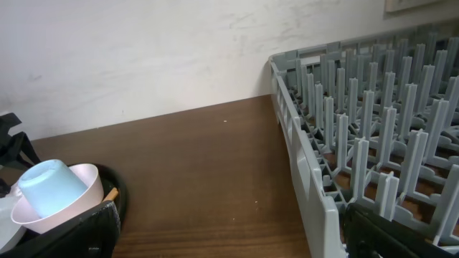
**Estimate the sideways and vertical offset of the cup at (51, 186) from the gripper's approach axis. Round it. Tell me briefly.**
Go 25 centimetres left and 14 centimetres down.

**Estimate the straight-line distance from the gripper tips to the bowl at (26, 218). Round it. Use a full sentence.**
The separation between the fingertips and the bowl at (26, 218) measures 37 centimetres.

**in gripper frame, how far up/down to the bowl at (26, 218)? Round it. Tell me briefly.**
It's 18 centimetres down.

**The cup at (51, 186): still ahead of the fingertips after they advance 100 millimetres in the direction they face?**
Yep.

